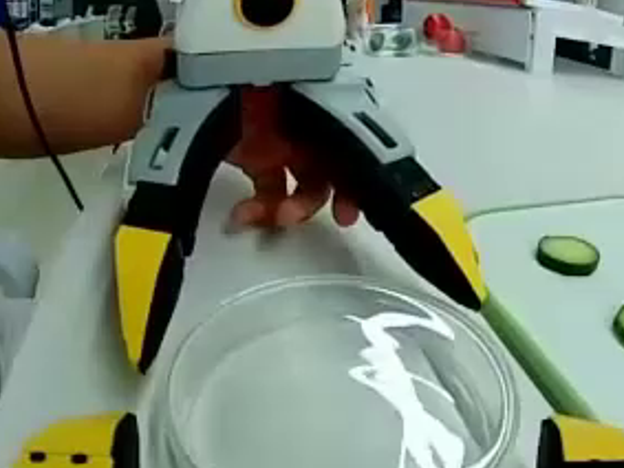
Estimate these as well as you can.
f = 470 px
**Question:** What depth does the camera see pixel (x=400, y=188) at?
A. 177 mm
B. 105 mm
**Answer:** A

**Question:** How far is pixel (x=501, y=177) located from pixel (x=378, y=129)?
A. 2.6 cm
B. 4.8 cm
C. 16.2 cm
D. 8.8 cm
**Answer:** C

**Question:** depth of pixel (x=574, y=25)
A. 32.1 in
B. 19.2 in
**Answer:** A

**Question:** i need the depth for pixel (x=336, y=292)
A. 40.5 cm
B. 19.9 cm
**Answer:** B

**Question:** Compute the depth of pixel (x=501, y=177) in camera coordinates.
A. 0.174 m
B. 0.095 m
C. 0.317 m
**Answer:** C

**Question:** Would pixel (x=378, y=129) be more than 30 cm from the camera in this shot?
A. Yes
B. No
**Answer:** B

